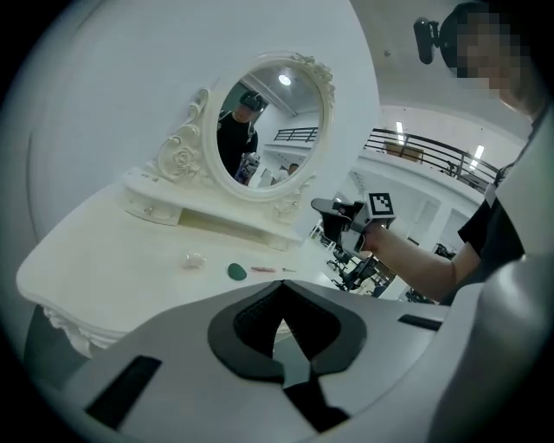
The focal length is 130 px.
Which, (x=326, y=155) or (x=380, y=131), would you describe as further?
(x=380, y=131)

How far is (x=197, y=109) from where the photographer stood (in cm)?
29.4

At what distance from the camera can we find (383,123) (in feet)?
8.648

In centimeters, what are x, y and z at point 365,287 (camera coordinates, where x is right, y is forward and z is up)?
(249.8, 306.1, -192.3)

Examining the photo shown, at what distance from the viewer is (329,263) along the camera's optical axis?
3.512 meters

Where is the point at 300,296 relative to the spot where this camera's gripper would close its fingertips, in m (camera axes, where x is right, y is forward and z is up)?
(0.008, -0.027, 0.000)

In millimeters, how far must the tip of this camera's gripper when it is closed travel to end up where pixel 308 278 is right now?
484

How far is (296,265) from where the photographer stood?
585 millimetres

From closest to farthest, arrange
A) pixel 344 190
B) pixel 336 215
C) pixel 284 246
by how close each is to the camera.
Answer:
pixel 336 215
pixel 284 246
pixel 344 190

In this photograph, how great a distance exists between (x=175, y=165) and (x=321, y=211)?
47.0 cm

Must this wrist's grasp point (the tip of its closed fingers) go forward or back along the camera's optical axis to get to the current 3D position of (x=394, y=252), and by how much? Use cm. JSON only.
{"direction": "forward", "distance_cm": 10.0}

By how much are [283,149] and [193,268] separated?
4.806m

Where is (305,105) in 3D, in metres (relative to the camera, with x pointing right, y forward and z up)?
(1.014, 3.863, 4.205)

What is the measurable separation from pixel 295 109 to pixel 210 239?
5747mm

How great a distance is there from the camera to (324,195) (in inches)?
32.12

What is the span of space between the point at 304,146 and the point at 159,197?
435.1cm

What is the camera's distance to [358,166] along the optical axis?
8.052 feet

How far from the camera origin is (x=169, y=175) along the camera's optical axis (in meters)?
0.352

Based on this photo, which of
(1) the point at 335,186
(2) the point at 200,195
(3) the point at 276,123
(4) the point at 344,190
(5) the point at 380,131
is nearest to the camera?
(2) the point at 200,195

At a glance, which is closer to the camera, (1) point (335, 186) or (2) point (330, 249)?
(1) point (335, 186)

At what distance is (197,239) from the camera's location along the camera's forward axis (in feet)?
1.215

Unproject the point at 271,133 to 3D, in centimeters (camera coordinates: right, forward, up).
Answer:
(-22.6, 429.7, 317.9)

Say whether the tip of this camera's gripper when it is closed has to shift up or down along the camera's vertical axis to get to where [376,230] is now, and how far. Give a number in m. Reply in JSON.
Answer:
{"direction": "up", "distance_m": 0.030}

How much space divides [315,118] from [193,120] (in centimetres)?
502.0

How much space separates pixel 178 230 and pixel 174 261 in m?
0.131

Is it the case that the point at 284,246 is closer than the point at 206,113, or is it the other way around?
the point at 206,113

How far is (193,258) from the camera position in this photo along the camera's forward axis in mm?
296
